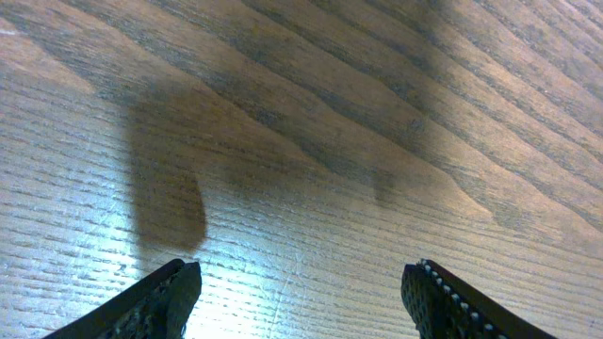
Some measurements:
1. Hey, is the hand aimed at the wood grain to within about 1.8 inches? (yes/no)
Yes.
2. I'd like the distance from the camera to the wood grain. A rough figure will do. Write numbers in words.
Four inches.
